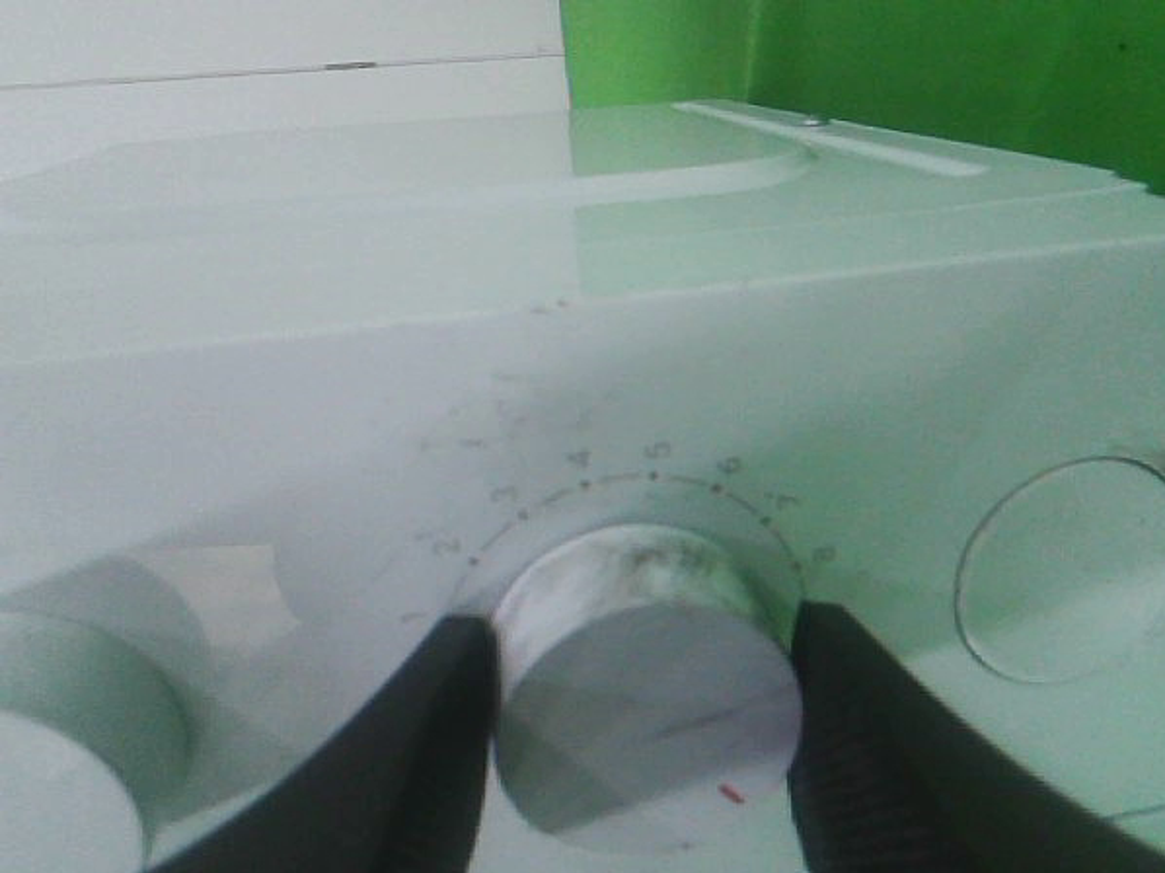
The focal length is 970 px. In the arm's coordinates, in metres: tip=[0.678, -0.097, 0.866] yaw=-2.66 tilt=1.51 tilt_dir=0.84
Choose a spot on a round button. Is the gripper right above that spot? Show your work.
Round button: pixel (1072, 566)
Spot straight below the gripper: (625, 684)
Error right in the picture ≈ -0.014 m (measured in the arm's xy plane; from this camera angle, the point appears right of the landing spot)
Error up in the picture ≈ 0.002 m
Picture right, in the arm's axes = (cos(yaw), sin(yaw)) = (cos(-2.66), sin(-2.66)) = (-0.886, -0.463)
Picture up, in the arm's axes = (-sin(yaw), cos(yaw)) = (0.463, -0.886)
Move = error right · picture right + error up · picture up = -0.014 · (-0.886, -0.463) + 0.002 · (0.463, -0.886) = (0.013, 0.005) m
New position = tip + move = (0.678, -0.097) + (0.013, 0.005) = (0.691, -0.092) m
Distance to move = √(0.013² + 0.005²) = 0.014 m
Lined up (within 0.02 m)? 0.014 < 0.02, so yes
